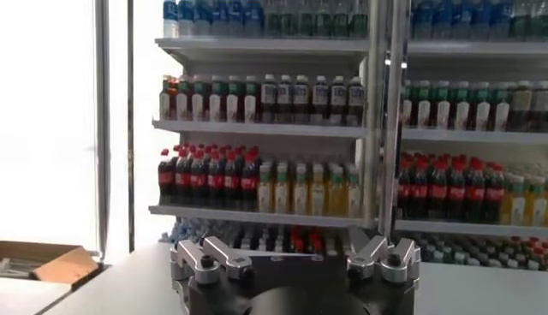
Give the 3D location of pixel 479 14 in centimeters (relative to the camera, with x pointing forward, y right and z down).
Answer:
(105.4, 77.2, -55.3)

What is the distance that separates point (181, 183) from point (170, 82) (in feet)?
1.400

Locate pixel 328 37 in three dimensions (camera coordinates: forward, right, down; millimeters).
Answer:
(1146, 221, -508)

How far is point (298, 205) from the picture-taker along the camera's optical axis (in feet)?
3.776

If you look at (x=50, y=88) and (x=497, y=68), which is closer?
(x=497, y=68)

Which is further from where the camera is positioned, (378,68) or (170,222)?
(170,222)

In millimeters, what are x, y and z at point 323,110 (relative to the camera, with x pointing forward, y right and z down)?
(1155, 201, -209)

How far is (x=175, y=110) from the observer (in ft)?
3.946

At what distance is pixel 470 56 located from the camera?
45.14 inches

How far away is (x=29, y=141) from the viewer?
1.971 m

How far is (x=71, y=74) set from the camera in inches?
74.50

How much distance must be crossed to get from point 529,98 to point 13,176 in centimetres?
302.1

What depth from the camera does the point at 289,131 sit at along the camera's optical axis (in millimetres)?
1130

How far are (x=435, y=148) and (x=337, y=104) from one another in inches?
24.98

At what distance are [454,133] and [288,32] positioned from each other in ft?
2.519

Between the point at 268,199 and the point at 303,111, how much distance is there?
1.275 feet

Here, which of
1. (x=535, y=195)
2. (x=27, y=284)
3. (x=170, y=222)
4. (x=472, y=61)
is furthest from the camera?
(x=170, y=222)

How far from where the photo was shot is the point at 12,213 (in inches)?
80.31

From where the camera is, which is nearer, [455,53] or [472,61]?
[455,53]

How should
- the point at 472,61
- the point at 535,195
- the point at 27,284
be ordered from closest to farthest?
the point at 27,284
the point at 535,195
the point at 472,61

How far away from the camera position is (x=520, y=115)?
1.089 meters

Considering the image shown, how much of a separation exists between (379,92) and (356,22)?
0.936 feet

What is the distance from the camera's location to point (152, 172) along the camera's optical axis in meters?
1.796
